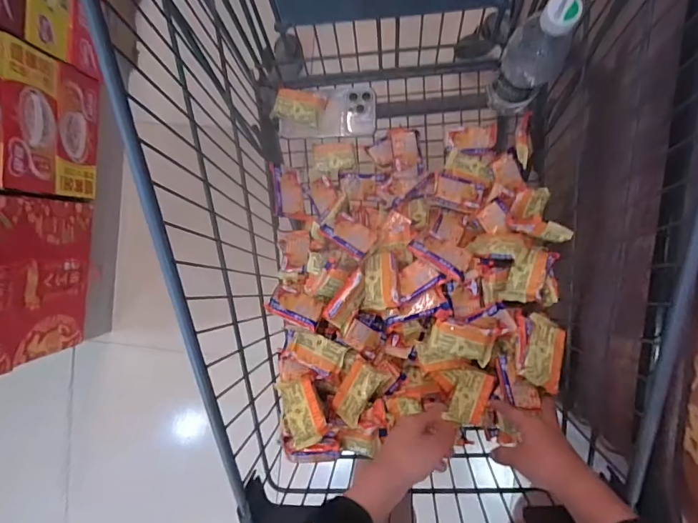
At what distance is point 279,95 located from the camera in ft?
2.038

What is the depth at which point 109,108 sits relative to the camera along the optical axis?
3.319 feet

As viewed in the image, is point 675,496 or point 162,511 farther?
point 162,511

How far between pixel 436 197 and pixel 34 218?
80.0 cm

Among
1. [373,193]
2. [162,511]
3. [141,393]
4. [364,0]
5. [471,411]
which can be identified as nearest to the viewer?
[364,0]

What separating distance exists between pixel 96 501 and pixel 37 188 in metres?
1.073

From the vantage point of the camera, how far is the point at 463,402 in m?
0.544

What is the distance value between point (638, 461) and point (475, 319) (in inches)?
8.42

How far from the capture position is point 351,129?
0.630 metres

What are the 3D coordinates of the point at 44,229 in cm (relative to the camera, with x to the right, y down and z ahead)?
(-63.5, -6.6, 88.3)

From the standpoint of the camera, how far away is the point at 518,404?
50.4 centimetres

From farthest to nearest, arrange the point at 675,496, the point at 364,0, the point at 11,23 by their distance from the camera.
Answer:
the point at 11,23 → the point at 364,0 → the point at 675,496

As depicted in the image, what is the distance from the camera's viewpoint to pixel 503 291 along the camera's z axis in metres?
0.522

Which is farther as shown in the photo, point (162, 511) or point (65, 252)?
point (162, 511)

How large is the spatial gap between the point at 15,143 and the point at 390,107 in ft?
2.286

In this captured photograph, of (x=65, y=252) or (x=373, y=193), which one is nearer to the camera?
(x=373, y=193)

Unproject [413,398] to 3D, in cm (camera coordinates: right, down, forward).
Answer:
(8.3, 17.8, 55.1)

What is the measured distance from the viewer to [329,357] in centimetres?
53.4

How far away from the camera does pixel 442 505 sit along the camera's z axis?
0.712 metres

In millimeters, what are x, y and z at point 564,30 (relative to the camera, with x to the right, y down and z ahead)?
(202, -217, 396)

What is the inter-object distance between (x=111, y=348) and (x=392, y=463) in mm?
1069

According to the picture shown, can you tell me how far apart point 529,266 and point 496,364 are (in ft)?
0.429

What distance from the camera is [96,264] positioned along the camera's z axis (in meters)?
1.051
